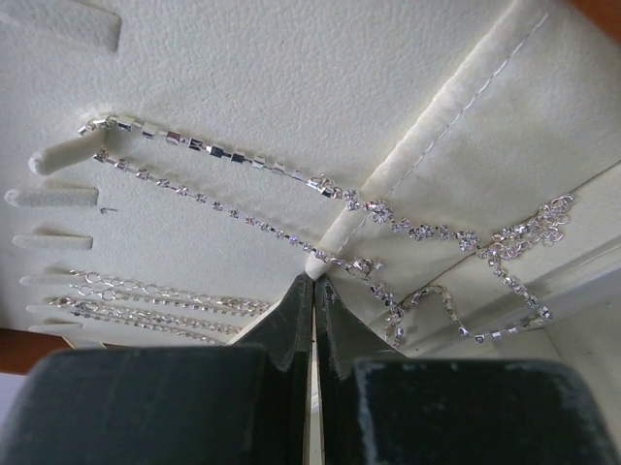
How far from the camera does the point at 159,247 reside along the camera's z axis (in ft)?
0.446

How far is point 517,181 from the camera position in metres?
0.108

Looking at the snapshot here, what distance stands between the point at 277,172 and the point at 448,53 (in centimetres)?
5.1

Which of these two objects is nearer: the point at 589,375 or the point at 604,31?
the point at 604,31

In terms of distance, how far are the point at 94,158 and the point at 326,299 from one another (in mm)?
74

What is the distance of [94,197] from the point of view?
11.5 cm

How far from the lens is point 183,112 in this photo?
90 mm

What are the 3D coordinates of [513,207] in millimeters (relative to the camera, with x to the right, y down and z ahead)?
(60, -9, 116)

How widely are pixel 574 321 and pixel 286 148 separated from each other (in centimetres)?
13.7

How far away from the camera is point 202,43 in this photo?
0.076 m

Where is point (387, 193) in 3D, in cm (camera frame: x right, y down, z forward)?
(2.0, -1.3, 11.1)

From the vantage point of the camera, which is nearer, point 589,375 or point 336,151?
point 336,151

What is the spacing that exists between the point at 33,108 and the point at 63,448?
0.092 m

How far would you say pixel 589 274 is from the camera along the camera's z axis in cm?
12.6

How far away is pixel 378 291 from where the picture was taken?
151 mm

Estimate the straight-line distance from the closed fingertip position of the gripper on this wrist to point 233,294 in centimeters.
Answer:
3.8

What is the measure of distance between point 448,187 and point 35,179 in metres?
0.120

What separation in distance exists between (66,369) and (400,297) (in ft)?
0.453

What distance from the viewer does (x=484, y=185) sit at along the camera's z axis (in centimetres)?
10.9

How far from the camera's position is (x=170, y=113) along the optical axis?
9.0 centimetres

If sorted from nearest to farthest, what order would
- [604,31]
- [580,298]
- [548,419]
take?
[548,419] → [604,31] → [580,298]

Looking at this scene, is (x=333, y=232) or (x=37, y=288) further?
(x=37, y=288)

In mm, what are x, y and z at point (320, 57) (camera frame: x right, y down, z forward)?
(0, -37, 78)

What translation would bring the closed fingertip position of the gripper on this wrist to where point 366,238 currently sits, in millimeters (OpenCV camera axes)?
(17, -18, -21)

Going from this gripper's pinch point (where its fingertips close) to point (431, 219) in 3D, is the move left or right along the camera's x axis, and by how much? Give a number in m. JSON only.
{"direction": "right", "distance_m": 0.037}

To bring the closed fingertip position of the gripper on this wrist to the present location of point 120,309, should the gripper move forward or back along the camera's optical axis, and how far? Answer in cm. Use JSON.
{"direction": "forward", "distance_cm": 2.9}

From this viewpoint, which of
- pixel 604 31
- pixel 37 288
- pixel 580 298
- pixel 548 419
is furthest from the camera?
pixel 37 288
